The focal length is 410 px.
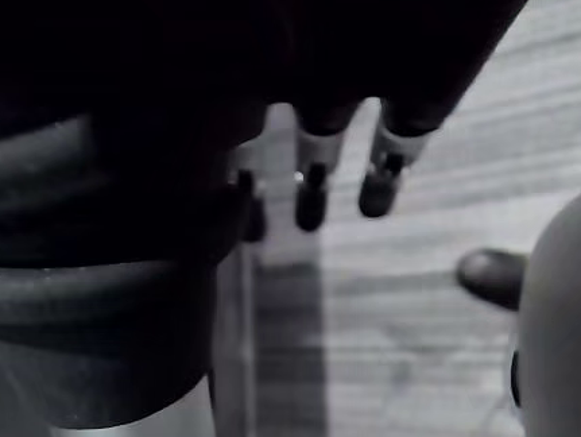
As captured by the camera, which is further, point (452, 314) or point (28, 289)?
point (452, 314)

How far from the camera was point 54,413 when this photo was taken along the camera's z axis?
2.38 inches

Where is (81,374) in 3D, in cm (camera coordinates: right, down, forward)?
(-3.1, 2.3, 5.7)

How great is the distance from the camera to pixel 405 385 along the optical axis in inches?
21.49

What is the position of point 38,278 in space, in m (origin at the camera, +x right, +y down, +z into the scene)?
(-0.033, 0.008, 0.051)

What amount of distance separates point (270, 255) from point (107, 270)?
2.011ft

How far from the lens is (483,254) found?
0.525 metres

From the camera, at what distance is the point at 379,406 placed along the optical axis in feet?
1.823

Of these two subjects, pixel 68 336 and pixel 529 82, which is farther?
pixel 529 82

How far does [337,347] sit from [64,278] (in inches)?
22.91

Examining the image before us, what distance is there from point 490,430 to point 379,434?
0.474ft

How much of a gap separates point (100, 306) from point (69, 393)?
0.057 ft

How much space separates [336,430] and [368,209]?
50.7cm

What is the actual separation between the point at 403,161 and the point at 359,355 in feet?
1.587

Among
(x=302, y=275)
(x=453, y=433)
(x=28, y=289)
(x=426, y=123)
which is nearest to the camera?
(x=28, y=289)

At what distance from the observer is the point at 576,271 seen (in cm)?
15.6

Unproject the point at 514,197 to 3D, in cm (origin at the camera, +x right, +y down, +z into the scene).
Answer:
(28.2, -2.5, 52.7)

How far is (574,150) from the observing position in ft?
1.677

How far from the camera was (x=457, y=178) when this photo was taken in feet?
1.827

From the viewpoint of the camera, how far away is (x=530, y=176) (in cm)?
52.5

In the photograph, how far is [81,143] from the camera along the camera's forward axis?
4.7 cm

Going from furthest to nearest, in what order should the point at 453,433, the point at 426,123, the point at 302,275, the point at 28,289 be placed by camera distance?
the point at 302,275, the point at 453,433, the point at 426,123, the point at 28,289
